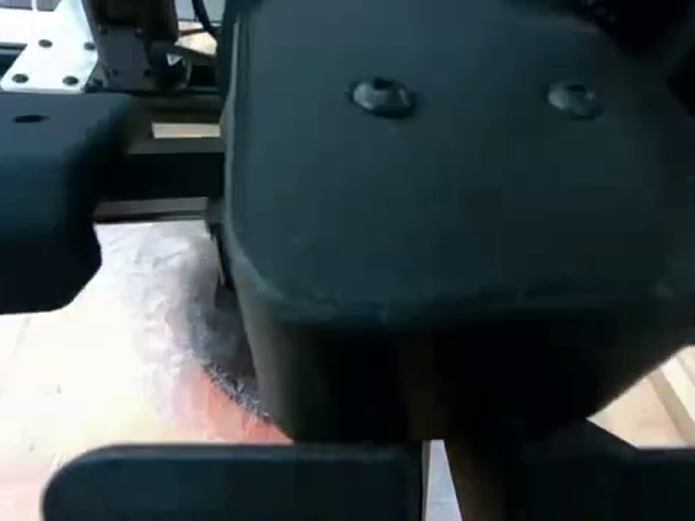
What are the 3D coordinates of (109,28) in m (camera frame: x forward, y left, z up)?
(0.320, 0.154, 0.151)

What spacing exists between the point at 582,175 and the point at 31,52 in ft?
1.419

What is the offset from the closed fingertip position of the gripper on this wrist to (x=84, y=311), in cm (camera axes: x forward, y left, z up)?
(14.5, 15.5, -0.6)

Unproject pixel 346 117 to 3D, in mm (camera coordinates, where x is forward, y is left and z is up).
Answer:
(61, 0, 18)

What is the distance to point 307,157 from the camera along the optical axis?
5.7 cm

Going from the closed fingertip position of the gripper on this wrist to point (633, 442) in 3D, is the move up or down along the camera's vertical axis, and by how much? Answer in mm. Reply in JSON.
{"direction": "down", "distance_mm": 70}

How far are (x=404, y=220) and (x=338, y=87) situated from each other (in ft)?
0.076

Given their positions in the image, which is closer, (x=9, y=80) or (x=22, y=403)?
(x=22, y=403)

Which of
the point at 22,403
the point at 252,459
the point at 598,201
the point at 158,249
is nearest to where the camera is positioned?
the point at 252,459

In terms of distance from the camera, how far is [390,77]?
6.6cm

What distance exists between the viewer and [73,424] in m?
0.213

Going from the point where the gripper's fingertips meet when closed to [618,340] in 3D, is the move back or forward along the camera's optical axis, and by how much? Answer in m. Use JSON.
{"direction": "back", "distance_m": 0.056}

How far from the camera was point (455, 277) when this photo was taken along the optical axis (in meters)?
0.050

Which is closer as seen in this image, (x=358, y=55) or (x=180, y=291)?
(x=358, y=55)

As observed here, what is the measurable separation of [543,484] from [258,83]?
60mm

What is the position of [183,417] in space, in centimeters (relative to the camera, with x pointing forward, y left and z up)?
(21.9, 7.4, -7.1)

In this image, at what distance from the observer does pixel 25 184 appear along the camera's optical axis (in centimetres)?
8.9

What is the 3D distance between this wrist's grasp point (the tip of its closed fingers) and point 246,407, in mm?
142

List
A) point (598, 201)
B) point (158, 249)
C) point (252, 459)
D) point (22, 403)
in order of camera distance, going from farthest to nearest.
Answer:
point (158, 249) → point (22, 403) → point (598, 201) → point (252, 459)

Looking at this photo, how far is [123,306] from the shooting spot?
10.08 inches

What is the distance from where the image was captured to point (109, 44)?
0.323 meters

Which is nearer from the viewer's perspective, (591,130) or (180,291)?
(591,130)

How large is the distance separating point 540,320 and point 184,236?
0.272 m

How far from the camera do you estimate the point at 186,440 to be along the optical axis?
21.2 centimetres

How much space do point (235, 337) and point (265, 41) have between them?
0.197 metres

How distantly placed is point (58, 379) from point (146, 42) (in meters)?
0.225

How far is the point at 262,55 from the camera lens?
0.221 feet
